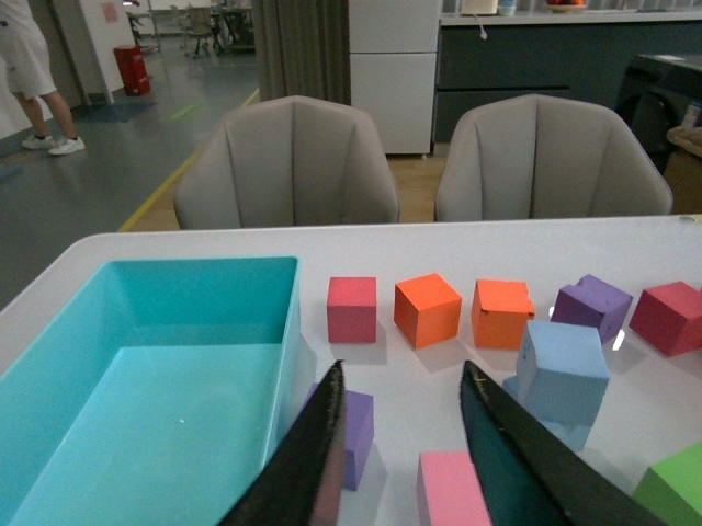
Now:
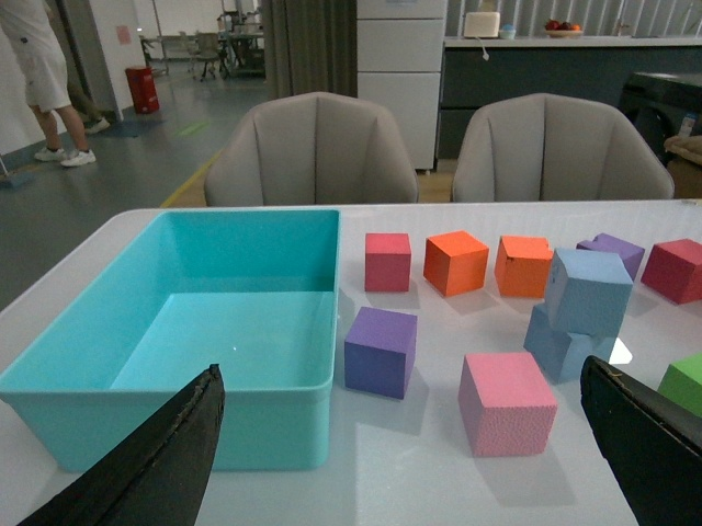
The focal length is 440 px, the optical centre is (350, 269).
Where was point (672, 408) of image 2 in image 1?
on the gripper
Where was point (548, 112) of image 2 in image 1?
[540, 116]
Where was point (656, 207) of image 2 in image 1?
[651, 226]
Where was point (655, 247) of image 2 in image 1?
[644, 293]
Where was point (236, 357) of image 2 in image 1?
[182, 432]
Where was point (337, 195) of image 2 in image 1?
[315, 207]
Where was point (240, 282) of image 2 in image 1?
[197, 331]
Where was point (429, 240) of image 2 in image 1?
[397, 287]
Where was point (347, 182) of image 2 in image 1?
[326, 194]
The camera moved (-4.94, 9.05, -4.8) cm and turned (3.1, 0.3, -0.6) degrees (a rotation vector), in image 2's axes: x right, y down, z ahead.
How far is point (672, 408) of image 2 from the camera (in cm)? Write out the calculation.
In image 1: it moves with the camera, so can't triangulate
Depth by eye ≈ 7.9 cm
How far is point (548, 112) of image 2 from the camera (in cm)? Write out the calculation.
In image 1: (540, 116)
Lens distortion: small
With the camera's turn undone = (540, 116) rotated by (-3.1, -0.3, 0.6) degrees = (536, 144)
Shift in y = 144 - 112 = 32 px
Pixels from centre = 144 - 269 = -125 px
Depth = (focal length · move down - pixels from centre · move ahead) / shift = (440 · 9.05 - (-125) · (-4.8)) / 32 = (3982 - 600) / 32 = 3382 / 32 = 105.7 cm
